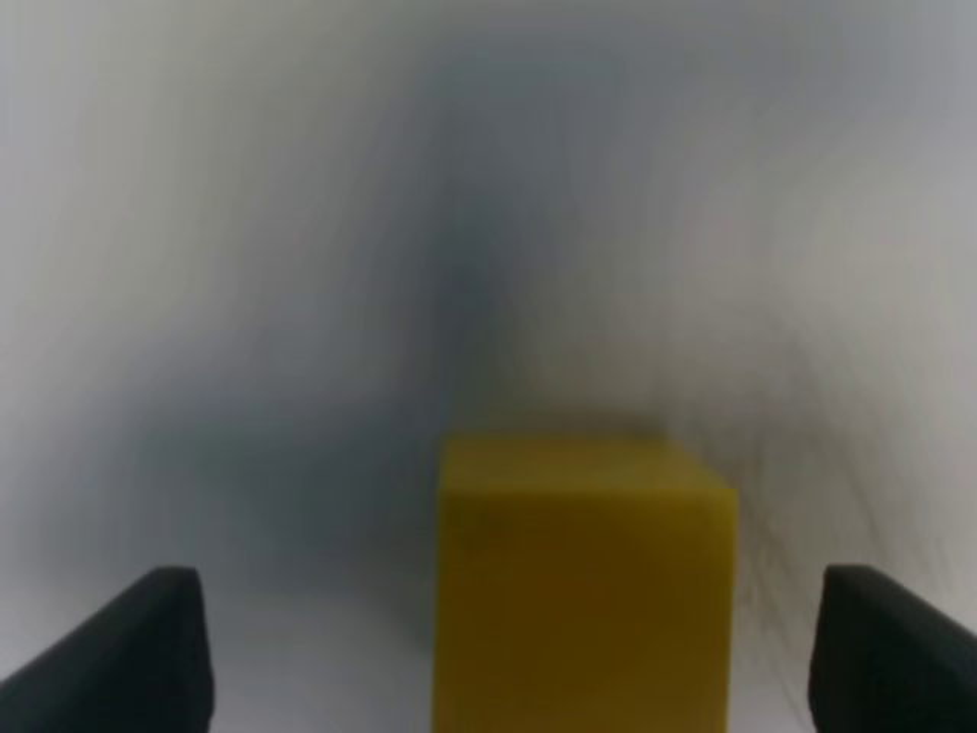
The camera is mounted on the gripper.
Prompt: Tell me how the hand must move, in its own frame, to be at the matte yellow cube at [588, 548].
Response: Right by 0.3 inches, up by 0.3 inches, forward by 0.0 inches

